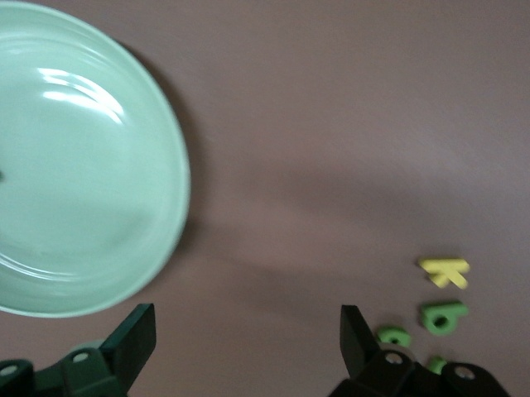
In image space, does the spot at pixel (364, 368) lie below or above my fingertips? Below.
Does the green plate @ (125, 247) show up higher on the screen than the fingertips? Yes.
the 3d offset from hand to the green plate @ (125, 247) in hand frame 0.092 m to the left, 0.023 m up, 0.069 m forward.
